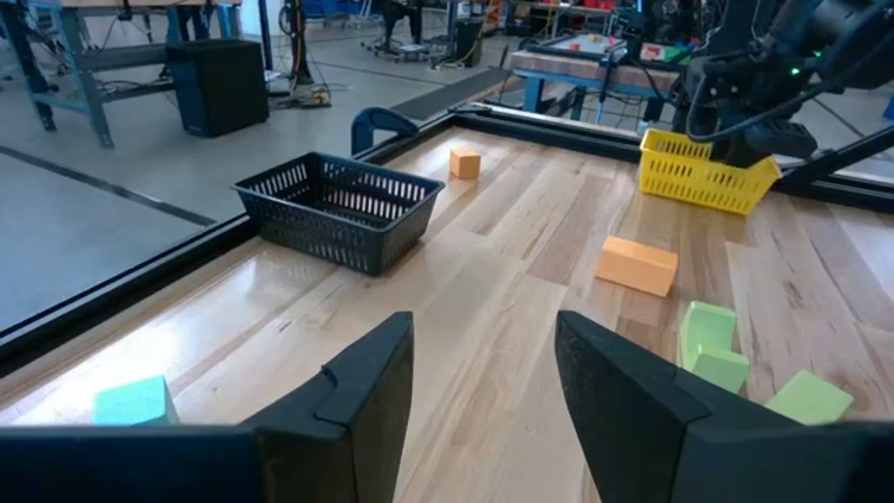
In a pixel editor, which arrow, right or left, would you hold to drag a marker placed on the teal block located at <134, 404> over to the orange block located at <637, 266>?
right
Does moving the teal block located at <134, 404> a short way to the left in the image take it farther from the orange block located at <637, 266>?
yes
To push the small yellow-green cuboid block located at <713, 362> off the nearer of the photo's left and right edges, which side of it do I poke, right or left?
left
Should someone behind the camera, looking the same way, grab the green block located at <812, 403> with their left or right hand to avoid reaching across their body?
right
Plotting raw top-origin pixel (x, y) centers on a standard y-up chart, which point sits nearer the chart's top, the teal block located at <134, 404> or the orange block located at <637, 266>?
the teal block
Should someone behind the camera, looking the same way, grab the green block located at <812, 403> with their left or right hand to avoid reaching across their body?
right
